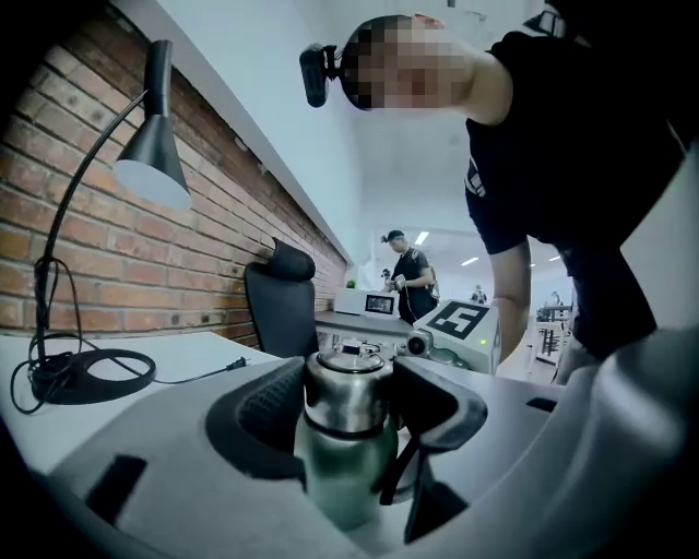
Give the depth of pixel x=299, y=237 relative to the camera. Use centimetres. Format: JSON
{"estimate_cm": 106.4}
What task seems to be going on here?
A gripper seems to be grasping a metal and green bottle-like container on a table.
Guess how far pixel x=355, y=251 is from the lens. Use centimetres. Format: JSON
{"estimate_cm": 239.1}
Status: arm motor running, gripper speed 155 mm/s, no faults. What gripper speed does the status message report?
The reported gripper speed is 155 mm/s.
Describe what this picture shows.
A gripper's jaws are around a metal and green container on a white table, with a black lamp by a brick wall, a person in black leaning in, and another person standing farther back in the room.
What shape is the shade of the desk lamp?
Roughly a cone
